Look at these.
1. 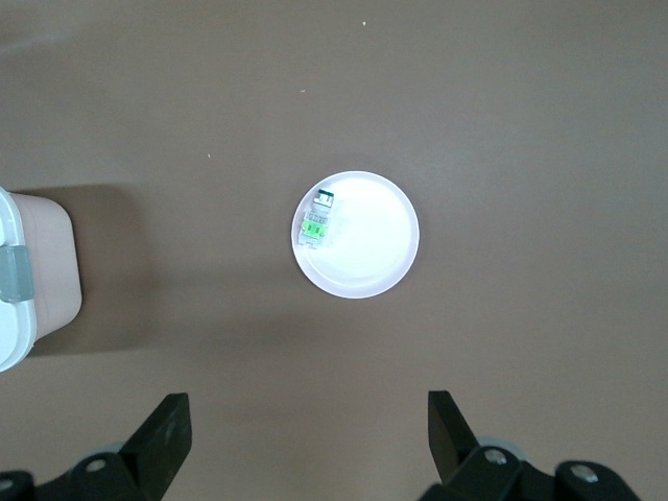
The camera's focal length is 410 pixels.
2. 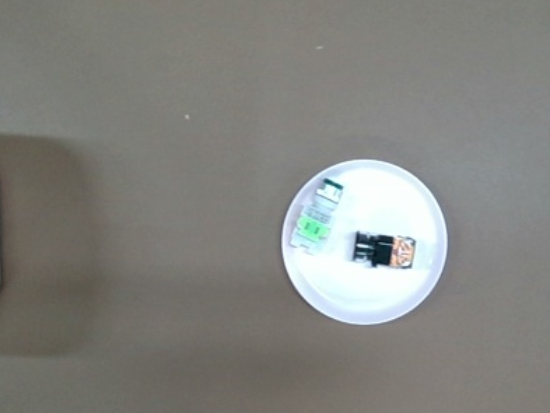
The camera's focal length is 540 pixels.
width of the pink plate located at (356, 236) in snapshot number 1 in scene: 18.5 cm
